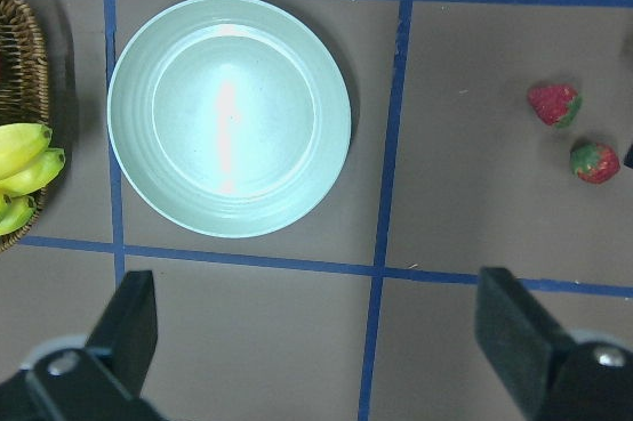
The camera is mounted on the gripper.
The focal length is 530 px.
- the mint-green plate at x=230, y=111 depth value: 442 millimetres
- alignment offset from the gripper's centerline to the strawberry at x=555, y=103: right by 188 millimetres / up by 24 millimetres
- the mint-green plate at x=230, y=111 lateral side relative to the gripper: left
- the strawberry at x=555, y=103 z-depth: 392 millimetres
